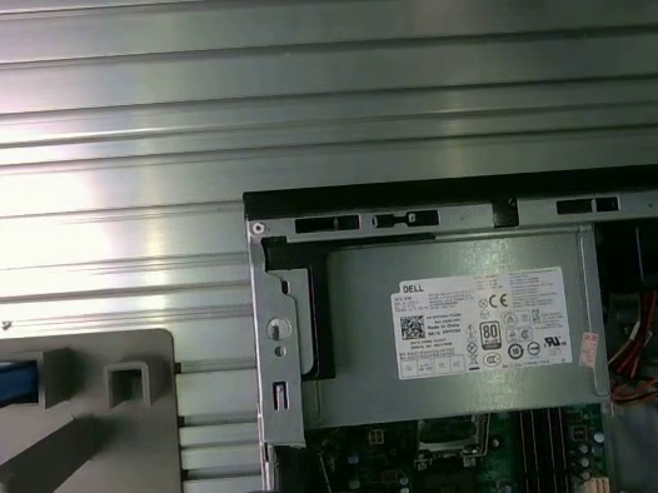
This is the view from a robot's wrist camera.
(1) How wide is the grey power supply @ (452, 335) from the gripper's point of view?
Solution: Approximately 91 mm
(2) Along the viewing direction, how far away is the grey power supply @ (452, 335)?
Solution: Approximately 215 mm
(3) Work out how far the ribbed metal desk @ (240, 98) is from the camera's viewpoint.
Solution: Approximately 382 mm
